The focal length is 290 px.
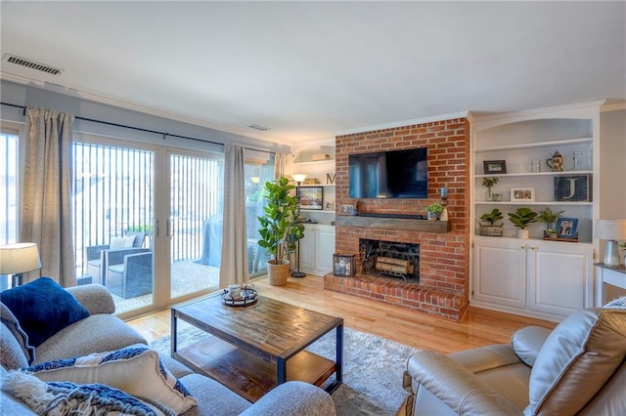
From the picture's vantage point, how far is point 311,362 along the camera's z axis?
82.7 inches

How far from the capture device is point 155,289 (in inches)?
137

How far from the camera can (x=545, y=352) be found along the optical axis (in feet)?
3.66

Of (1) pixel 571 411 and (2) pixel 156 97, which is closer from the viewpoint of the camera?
(1) pixel 571 411

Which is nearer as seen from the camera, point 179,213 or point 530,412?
point 530,412

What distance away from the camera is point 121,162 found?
318cm

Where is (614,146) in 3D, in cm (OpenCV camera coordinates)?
(323, -65, 309)

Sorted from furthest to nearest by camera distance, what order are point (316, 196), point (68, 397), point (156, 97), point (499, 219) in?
point (316, 196), point (499, 219), point (156, 97), point (68, 397)

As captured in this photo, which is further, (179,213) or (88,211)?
(179,213)

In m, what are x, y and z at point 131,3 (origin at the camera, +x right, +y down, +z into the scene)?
(-0.96, -1.08, 1.52)

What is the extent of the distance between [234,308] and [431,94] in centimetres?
266

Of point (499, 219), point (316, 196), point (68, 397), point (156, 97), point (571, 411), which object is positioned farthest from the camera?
point (316, 196)

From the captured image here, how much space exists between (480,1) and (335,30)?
776 mm

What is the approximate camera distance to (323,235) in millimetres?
4957

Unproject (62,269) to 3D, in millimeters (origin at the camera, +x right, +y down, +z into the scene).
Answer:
(-2307, 562, 2654)

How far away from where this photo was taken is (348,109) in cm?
329

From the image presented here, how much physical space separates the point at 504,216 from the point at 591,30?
7.91 ft

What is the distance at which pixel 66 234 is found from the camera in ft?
8.72

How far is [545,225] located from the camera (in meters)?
3.48

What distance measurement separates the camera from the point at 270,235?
4.64 meters

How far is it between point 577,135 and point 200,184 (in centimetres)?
465

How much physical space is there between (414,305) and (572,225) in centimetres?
194

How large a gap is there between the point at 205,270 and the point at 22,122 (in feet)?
8.16
